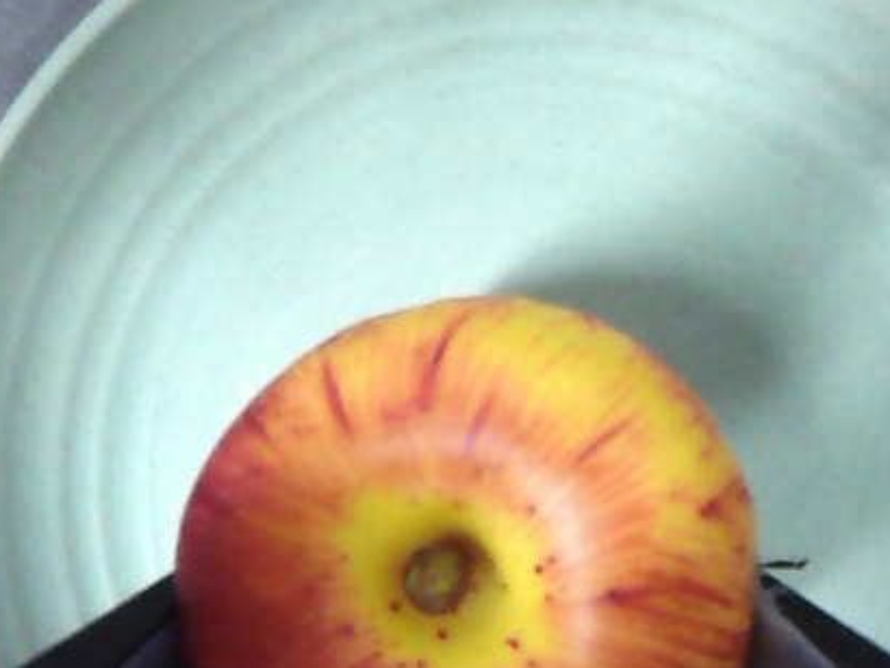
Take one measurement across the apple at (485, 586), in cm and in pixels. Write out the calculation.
True span ≈ 6.0 cm
Edges: (180, 617), (755, 559)
Apparent span = √((755 - 180)² + (617 - 559)²) = 578 px
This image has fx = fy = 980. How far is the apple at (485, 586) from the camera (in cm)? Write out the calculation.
Depth = focal length × true span / apparent span = 980 × 6.0 / 578 = 10.2 cm
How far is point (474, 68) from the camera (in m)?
0.16
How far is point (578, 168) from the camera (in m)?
0.16
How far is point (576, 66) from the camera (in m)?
0.15
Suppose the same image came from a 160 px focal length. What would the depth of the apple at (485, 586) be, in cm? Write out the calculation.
Depth = focal length × true span / apparent span = 160 × 6.0 / 578 = 1.7 cm
